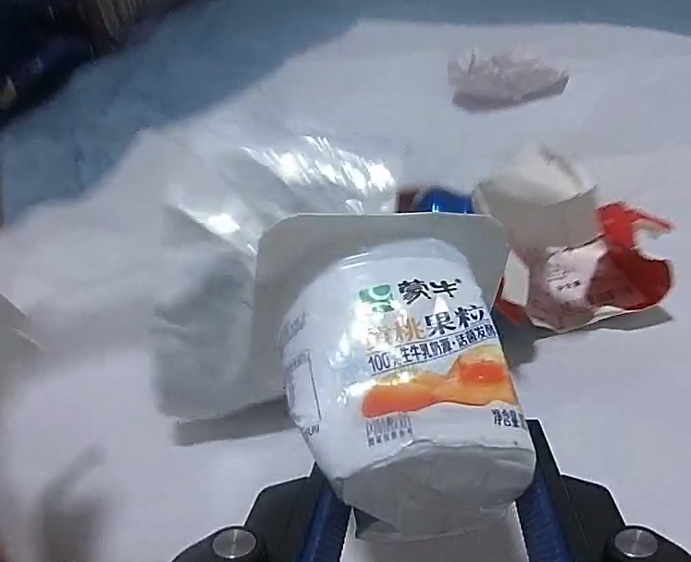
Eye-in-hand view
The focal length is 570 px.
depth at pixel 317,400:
111 mm.
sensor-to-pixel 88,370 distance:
269 mm.
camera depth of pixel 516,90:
420 mm.
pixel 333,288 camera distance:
127 mm.
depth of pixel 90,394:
257 mm.
